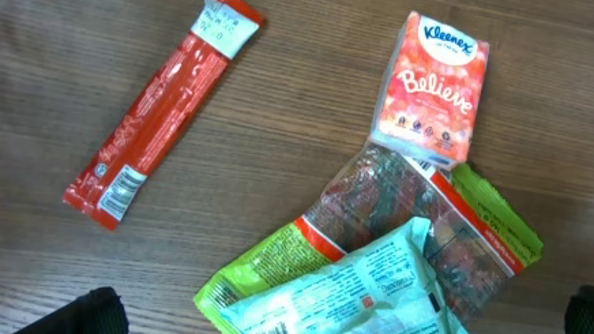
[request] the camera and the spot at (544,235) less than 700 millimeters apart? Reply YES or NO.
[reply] YES
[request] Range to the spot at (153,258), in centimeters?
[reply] Roughly 28.0 centimeters.
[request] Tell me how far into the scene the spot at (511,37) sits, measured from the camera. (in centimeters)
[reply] The spot at (511,37) sits about 26.2 centimeters away.
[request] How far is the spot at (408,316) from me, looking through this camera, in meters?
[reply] The camera is 0.228 meters from the spot at (408,316).
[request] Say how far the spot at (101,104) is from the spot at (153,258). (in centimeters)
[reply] They're about 9.6 centimeters apart.
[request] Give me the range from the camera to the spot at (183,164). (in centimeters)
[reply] The spot at (183,164) sits about 27.2 centimeters away.
